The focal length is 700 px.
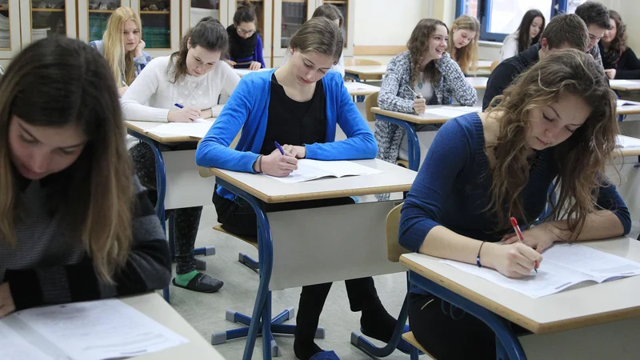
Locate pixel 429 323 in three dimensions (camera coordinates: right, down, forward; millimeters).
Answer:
(245, 322, 1562)

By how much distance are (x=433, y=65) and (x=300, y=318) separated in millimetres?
2039

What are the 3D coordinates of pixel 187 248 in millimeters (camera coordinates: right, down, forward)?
(-565, 292, 2971)

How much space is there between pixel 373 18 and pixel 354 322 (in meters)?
5.35

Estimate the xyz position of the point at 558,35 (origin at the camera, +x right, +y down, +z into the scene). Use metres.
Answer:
(1.05, -0.64, 3.07)

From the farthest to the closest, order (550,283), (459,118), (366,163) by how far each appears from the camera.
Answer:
(366,163) > (459,118) > (550,283)

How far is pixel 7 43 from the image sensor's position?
223 inches

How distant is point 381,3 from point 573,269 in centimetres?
642

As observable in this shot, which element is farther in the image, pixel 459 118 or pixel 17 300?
pixel 459 118

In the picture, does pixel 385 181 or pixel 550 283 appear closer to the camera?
pixel 550 283

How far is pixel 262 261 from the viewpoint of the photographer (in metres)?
2.03

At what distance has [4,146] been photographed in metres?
1.06

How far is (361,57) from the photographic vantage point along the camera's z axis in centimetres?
748

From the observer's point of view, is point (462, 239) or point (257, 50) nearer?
point (462, 239)

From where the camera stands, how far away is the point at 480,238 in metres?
1.73

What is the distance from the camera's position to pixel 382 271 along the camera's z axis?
2195mm

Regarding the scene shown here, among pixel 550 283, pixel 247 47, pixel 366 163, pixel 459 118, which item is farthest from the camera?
pixel 247 47

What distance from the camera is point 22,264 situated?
1170 mm

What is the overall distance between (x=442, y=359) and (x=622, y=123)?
10.1ft

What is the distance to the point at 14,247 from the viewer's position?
115cm

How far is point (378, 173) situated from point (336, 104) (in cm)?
41

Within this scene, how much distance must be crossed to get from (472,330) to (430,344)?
0.10m

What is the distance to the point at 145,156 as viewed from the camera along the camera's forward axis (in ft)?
9.83
